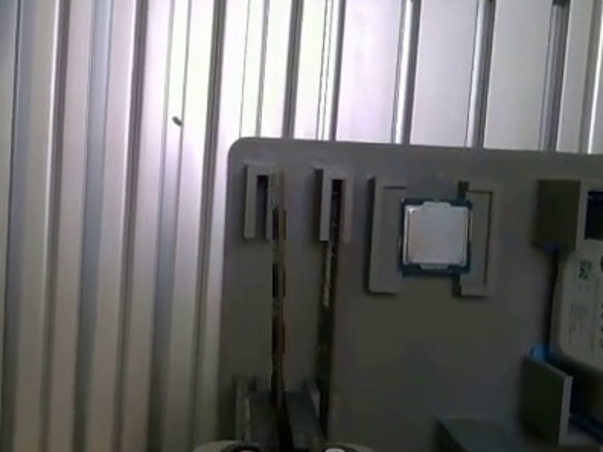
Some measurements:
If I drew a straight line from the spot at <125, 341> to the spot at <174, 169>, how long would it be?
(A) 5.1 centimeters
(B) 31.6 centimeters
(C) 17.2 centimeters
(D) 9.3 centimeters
D
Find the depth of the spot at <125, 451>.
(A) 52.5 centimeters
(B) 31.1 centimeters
B
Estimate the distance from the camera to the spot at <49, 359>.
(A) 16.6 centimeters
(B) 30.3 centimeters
B
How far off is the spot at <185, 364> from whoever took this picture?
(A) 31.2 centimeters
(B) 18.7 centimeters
A
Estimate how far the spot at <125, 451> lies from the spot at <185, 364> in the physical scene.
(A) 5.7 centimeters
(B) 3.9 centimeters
A
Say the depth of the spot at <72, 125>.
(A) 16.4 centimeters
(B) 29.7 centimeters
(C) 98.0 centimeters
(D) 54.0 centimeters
B
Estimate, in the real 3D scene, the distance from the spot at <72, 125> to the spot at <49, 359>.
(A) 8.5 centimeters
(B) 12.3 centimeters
B
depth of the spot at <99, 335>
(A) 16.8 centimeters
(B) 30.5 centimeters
B
